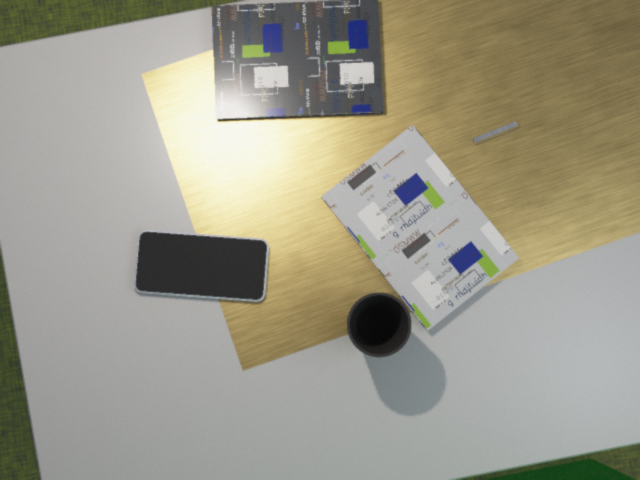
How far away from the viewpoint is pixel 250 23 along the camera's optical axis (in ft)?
4.42

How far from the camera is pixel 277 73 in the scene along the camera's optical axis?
1343mm

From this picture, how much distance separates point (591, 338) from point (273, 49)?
47.7 centimetres

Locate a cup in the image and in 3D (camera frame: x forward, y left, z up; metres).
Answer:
(379,324), at (1.333, -0.066, -0.093)

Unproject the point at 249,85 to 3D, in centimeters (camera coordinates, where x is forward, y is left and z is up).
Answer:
(134.2, 7.8, 17.2)

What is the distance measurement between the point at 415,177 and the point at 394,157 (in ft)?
0.10

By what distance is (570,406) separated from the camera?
1331 millimetres

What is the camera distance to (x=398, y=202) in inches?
52.53

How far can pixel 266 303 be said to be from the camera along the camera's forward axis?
1.34 m

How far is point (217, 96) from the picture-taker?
134.1 centimetres

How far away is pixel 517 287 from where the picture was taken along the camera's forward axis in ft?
4.40

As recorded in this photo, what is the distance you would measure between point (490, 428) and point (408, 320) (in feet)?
0.60

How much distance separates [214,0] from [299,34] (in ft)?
3.36

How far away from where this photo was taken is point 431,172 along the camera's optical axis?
1337mm

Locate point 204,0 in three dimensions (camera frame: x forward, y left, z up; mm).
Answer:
(2327, 222, 461)
